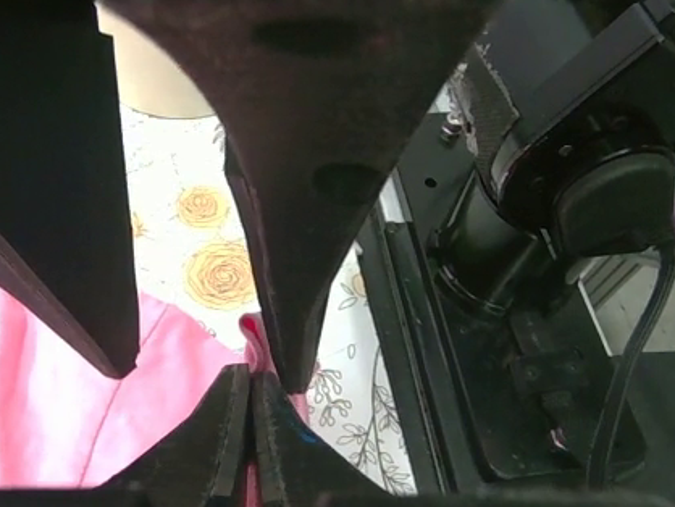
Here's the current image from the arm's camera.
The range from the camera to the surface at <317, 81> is 4.9 centimetres.
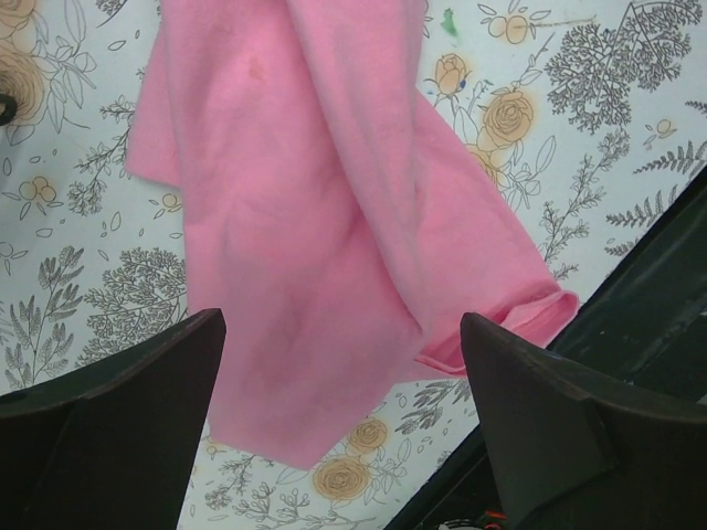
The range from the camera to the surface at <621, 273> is 26.9 centimetres.
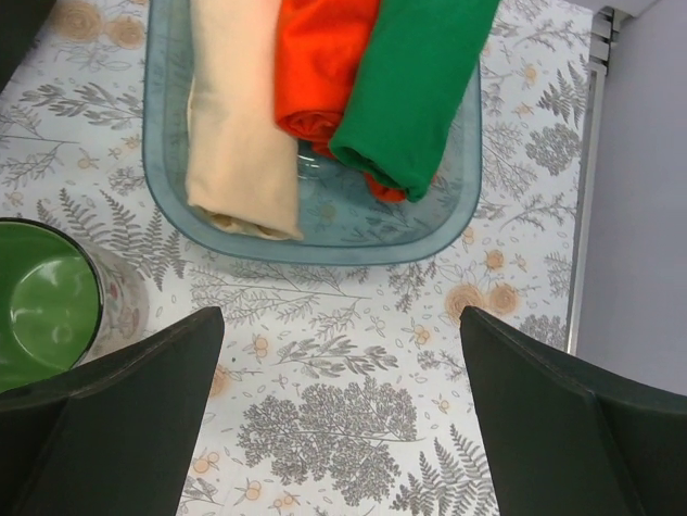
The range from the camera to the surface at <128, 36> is 37.4 centimetres.
